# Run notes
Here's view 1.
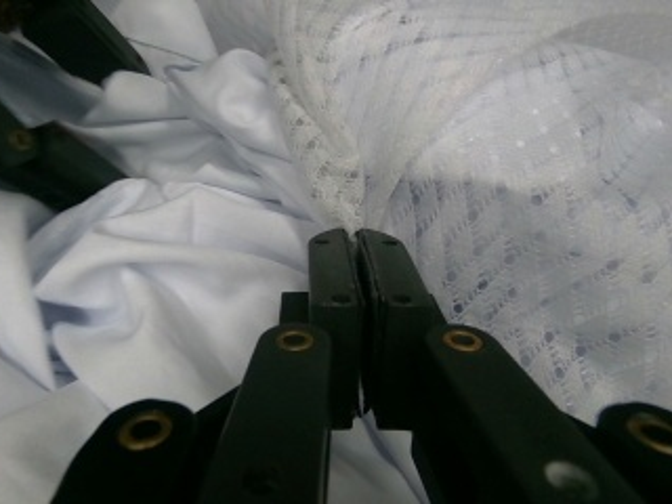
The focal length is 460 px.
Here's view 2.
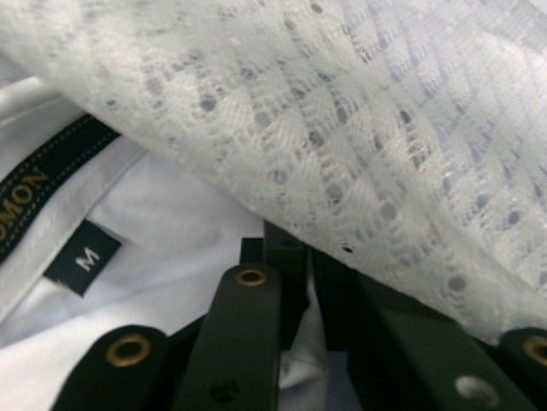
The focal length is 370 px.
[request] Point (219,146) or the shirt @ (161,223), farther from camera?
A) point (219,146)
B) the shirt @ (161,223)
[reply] B
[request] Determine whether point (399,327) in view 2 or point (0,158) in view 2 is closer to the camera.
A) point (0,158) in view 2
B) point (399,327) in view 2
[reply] B
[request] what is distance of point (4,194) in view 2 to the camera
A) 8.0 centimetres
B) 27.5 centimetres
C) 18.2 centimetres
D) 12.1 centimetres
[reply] D
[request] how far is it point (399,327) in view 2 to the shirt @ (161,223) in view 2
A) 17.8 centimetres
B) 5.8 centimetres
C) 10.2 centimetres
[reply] C
